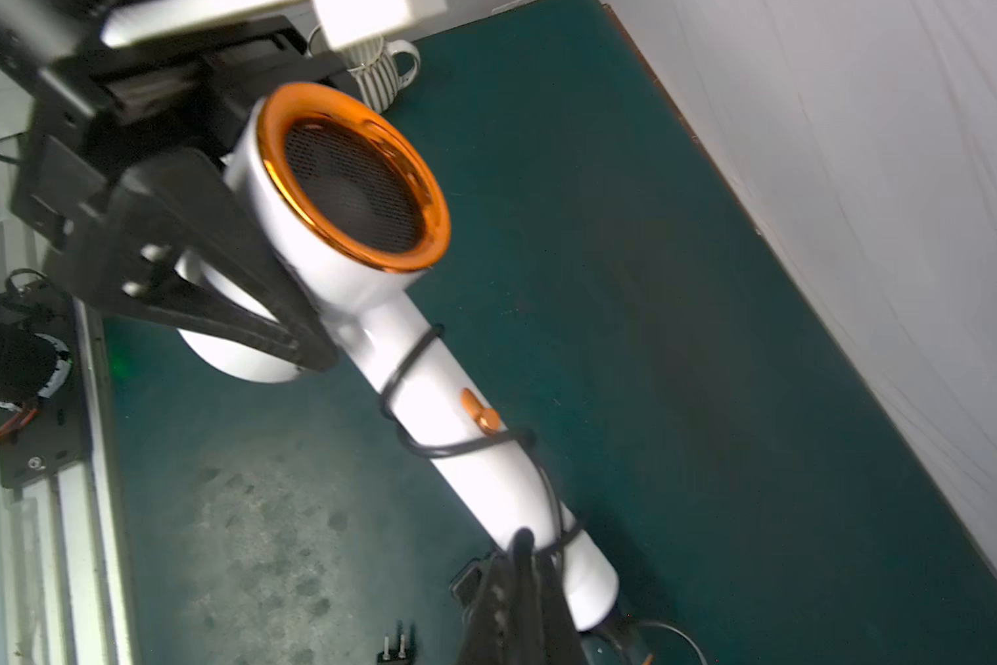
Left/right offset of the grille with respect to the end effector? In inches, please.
left 2 in

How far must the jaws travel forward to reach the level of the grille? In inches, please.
~4 in

